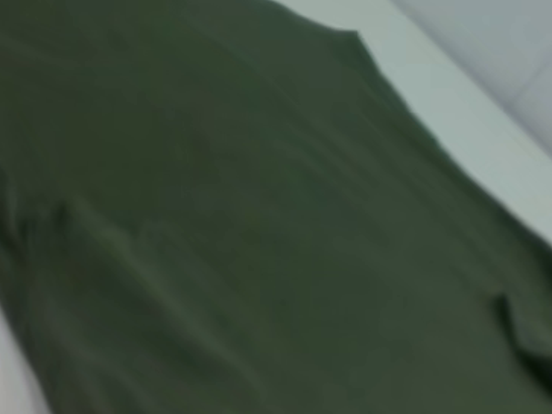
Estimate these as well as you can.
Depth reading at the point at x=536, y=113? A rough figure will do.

109 cm

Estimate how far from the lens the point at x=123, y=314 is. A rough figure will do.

34 cm

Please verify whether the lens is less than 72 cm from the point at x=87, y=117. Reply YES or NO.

YES

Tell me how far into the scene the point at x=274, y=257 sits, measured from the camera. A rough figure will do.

46 cm

